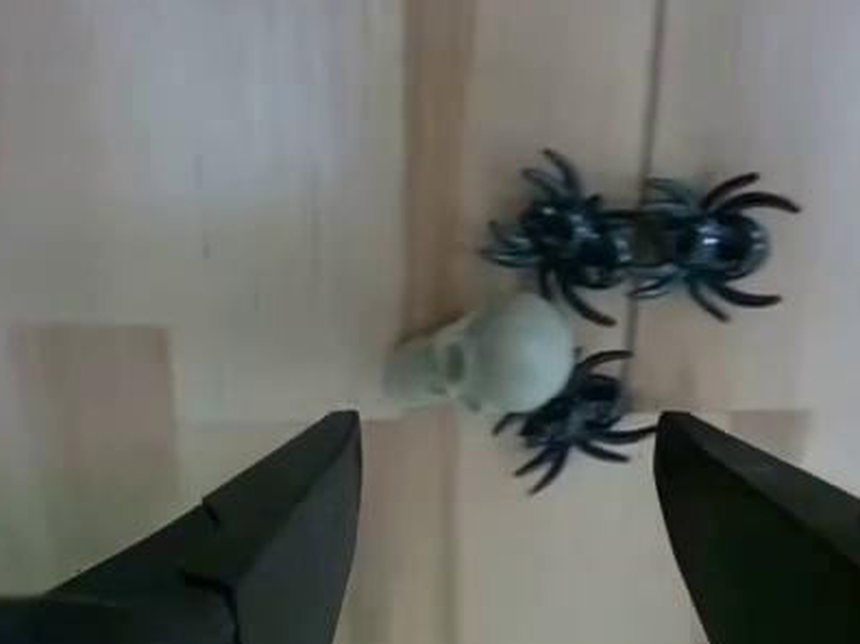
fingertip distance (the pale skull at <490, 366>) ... 2 centimeters
